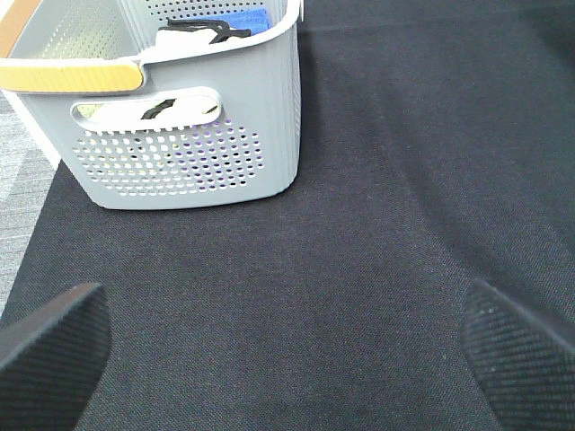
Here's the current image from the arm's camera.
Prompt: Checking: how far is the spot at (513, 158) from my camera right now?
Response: 43.5 cm

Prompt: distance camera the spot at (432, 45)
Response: 56.8 cm

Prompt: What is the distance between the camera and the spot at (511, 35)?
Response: 56.5 cm

